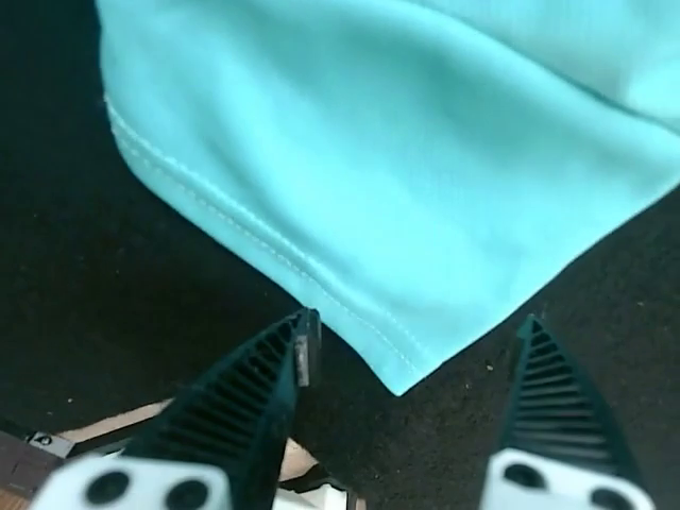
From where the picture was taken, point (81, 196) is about 14 centimetres away.
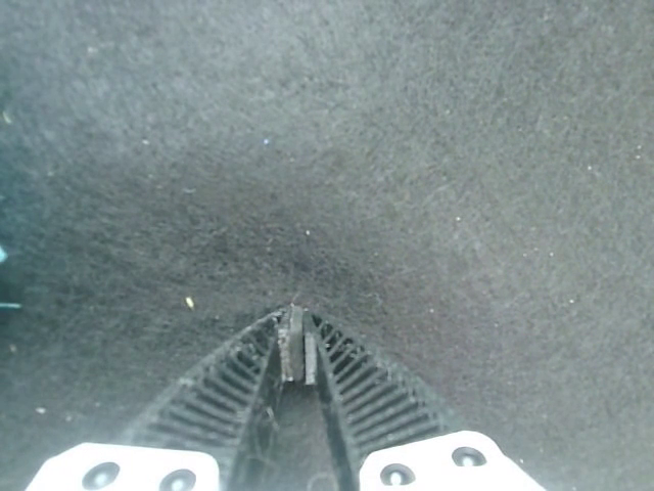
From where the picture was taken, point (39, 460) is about 14 centimetres away.
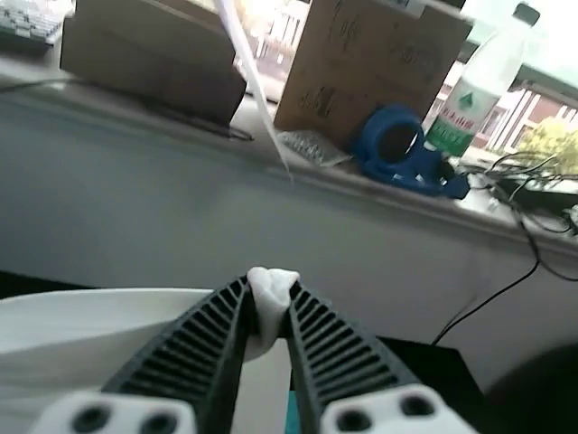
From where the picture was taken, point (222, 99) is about 48 centimetres away.
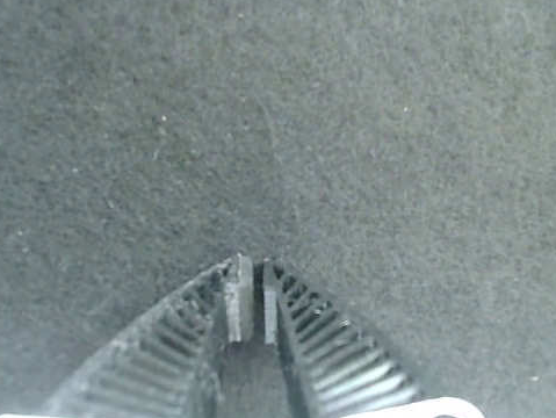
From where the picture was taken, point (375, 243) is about 14 centimetres away.
